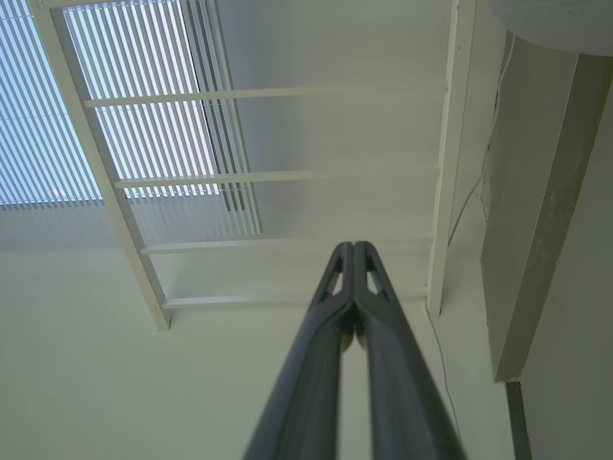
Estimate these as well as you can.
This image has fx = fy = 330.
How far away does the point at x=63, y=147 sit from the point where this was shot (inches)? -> Judging by eye, the point at x=63, y=147 is 45.4 inches from the camera.
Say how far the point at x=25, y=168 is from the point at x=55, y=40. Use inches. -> The estimated distance from the point at x=55, y=40 to the point at x=25, y=168 is 27.0 inches.
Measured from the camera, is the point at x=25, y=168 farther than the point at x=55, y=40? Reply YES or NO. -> YES.
